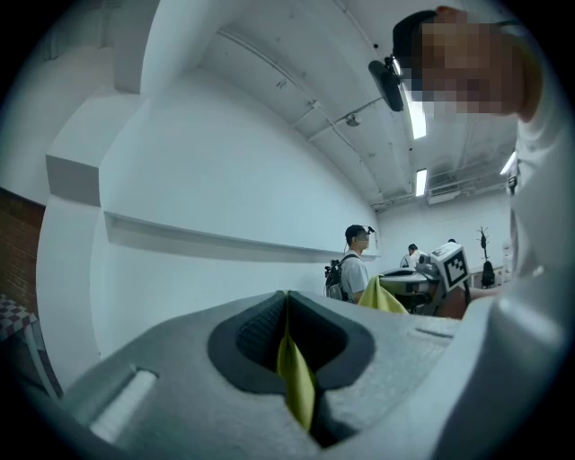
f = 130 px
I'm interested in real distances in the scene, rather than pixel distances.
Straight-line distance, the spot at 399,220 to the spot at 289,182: 418.1 centimeters.
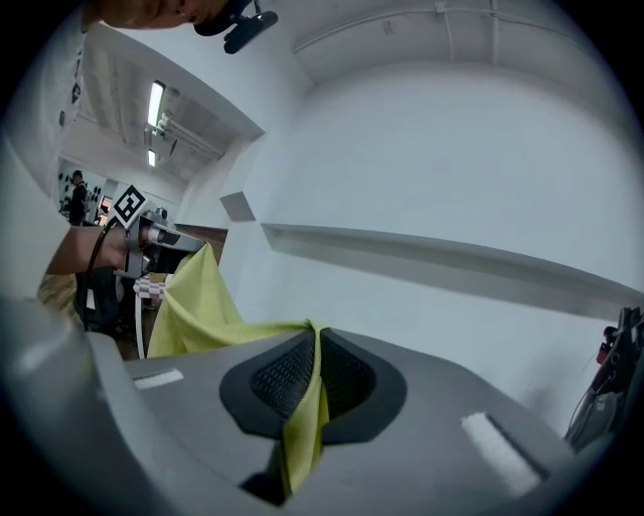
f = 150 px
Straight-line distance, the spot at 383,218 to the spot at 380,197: 9.8 centimeters.
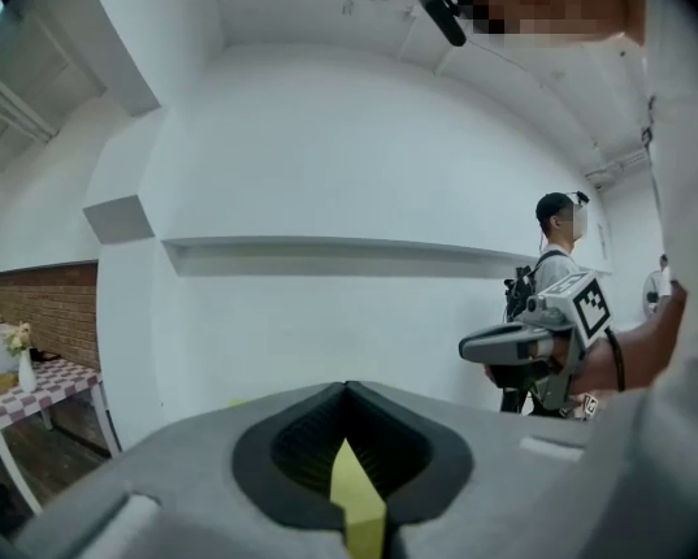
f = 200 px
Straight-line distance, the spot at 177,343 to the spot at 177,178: 81.7 centimeters.
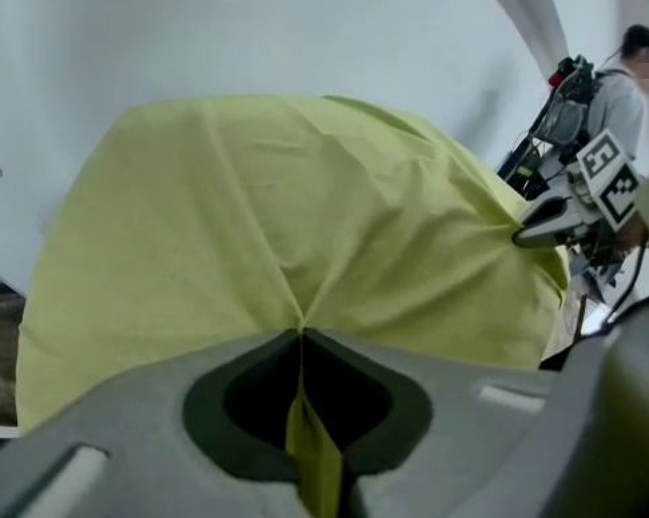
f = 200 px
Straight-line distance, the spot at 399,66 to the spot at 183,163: 70.4 centimeters.
